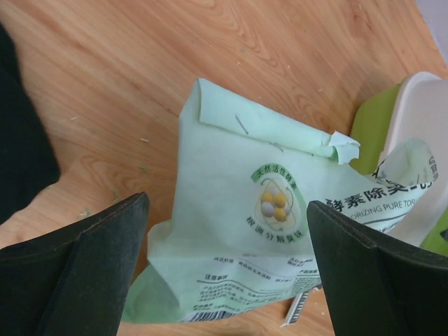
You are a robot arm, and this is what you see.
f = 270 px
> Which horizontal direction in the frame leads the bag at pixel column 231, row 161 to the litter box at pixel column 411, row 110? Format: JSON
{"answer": "right"}
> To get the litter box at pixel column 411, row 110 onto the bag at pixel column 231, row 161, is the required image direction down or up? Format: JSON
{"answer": "down"}
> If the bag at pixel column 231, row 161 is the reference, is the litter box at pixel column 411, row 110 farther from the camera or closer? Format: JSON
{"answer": "farther"}
